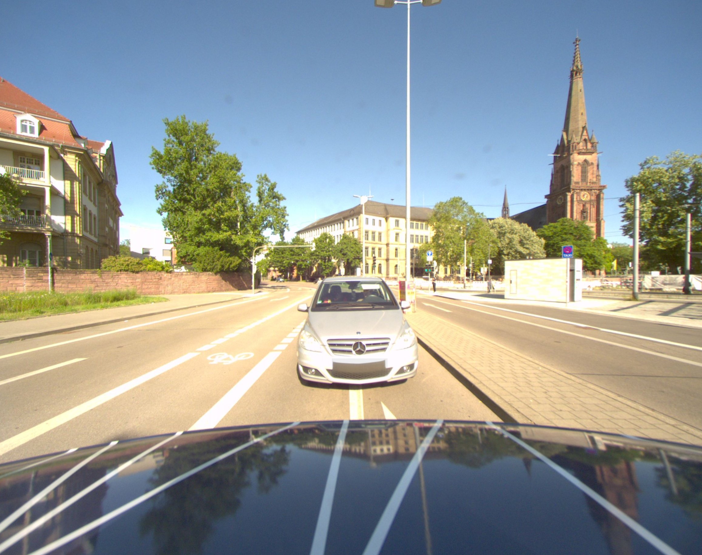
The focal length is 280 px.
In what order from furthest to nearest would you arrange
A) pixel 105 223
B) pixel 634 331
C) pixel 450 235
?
pixel 450 235 > pixel 105 223 > pixel 634 331

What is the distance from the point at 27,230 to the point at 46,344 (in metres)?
28.5

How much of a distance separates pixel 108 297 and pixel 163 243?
7278 cm

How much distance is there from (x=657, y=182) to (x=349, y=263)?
55.8 metres

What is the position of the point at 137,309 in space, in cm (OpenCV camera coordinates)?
(-1157, 174, 1486)

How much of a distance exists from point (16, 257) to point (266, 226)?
79.6 ft

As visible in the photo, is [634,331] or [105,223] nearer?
[634,331]

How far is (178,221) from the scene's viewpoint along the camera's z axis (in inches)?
1368

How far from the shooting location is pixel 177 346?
7.19m

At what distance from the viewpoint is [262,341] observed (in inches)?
300

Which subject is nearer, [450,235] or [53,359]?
[53,359]

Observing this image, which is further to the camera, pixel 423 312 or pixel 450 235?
pixel 450 235

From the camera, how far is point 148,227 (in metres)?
74.8

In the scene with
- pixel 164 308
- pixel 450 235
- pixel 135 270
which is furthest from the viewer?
pixel 450 235

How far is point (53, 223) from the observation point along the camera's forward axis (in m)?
27.4

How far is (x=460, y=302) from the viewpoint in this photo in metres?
19.2

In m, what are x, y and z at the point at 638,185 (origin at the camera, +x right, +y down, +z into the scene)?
(43.10, -13.77, 42.37)

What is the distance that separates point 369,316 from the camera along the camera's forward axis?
4.38 metres

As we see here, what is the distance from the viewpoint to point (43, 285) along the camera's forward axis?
19547mm

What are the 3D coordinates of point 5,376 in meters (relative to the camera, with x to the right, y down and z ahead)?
(-6.51, 1.87, 5.11)

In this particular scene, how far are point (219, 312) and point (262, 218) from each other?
22.7 m

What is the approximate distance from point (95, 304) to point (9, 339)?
8532 millimetres

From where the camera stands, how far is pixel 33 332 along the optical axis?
8770mm
